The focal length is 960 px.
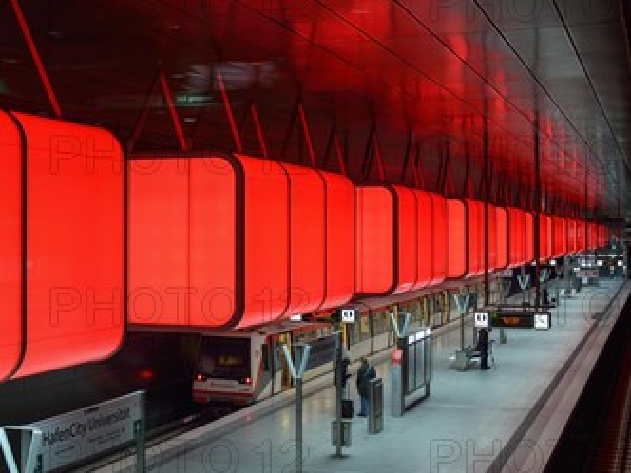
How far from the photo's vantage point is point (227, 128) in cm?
1444

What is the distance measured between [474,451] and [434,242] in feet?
18.0

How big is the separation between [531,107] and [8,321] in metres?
9.19

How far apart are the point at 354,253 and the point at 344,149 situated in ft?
29.4

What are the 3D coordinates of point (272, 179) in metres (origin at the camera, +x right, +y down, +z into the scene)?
(-0.26, -0.34, 5.78)

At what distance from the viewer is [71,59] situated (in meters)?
8.24

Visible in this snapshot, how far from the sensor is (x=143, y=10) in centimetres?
621

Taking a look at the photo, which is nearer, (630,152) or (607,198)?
(630,152)

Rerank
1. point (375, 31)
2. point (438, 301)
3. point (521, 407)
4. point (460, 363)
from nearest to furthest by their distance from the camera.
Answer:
point (375, 31) → point (521, 407) → point (460, 363) → point (438, 301)

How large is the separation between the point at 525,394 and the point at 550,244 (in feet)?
13.6

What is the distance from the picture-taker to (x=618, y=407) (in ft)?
93.4

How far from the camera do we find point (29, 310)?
138 inches

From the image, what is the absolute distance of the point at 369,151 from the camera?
10930mm

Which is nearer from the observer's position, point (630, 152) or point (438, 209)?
point (438, 209)

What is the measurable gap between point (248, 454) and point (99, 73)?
699 centimetres

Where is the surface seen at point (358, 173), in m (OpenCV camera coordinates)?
(0.91, -1.35, 20.82)

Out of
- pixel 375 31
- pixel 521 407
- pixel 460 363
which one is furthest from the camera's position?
pixel 460 363

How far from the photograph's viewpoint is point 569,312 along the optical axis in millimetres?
42061

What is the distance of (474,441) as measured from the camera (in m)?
15.3

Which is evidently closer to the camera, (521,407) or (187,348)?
(521,407)

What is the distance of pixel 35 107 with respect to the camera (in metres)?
11.8

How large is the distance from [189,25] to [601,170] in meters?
17.5

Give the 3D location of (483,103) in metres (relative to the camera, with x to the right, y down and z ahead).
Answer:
(1.89, -1.51, 11.06)
